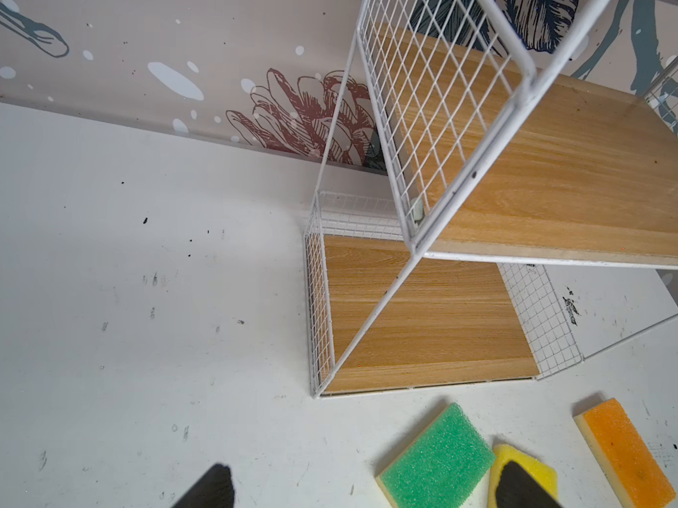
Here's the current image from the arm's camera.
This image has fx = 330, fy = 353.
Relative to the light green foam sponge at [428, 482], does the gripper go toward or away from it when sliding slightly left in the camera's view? away from
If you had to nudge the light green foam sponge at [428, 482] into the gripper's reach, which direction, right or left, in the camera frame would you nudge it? left
